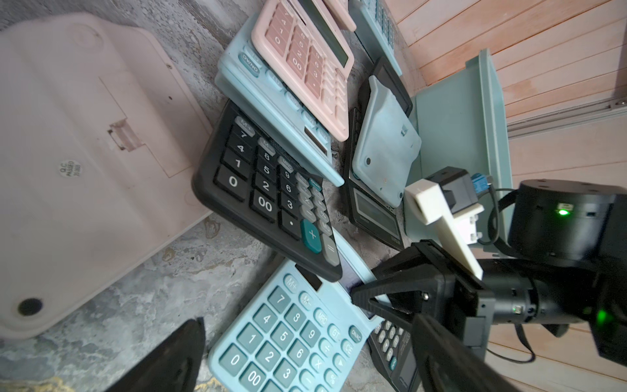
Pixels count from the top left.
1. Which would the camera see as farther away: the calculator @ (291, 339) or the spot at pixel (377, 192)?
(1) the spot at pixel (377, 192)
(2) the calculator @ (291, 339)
(1)
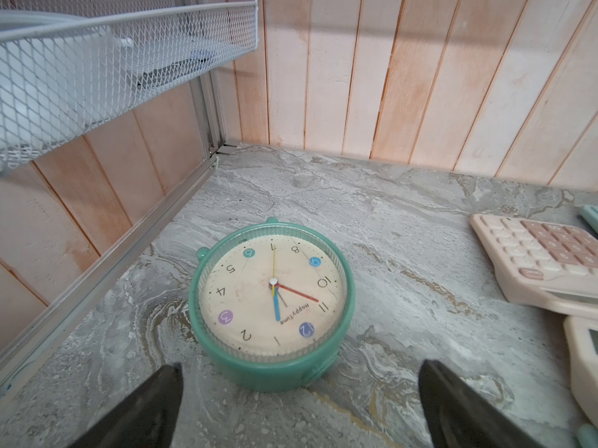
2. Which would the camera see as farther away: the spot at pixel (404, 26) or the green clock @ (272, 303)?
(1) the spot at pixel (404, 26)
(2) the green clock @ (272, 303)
(1)
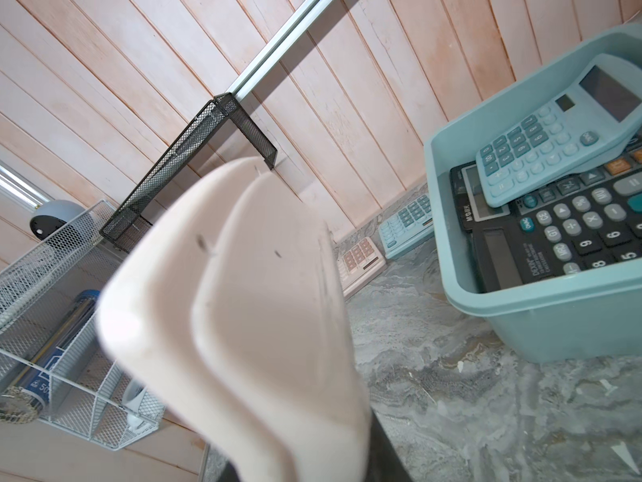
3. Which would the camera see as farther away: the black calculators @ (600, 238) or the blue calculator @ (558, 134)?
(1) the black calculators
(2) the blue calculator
(2)
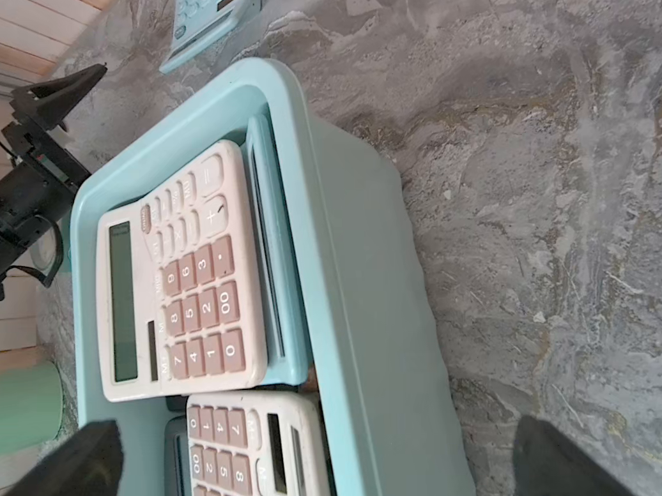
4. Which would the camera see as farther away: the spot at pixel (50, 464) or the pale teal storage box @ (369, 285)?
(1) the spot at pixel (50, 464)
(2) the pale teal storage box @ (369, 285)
(2)
